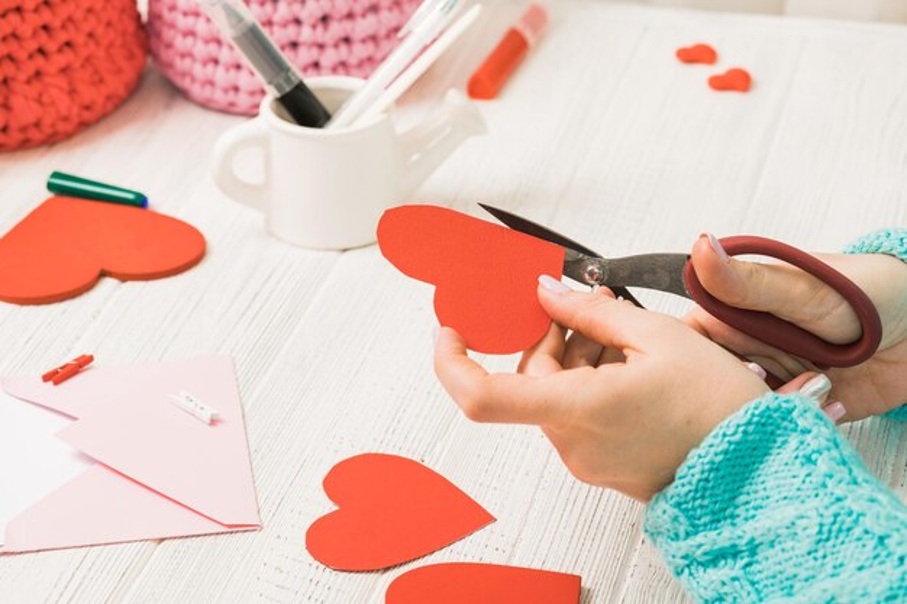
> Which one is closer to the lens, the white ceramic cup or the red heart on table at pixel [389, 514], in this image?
red heart on table
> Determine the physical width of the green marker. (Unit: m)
0.01
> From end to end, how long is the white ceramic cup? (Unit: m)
0.15
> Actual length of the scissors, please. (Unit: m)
0.19
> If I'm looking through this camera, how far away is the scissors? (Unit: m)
0.77
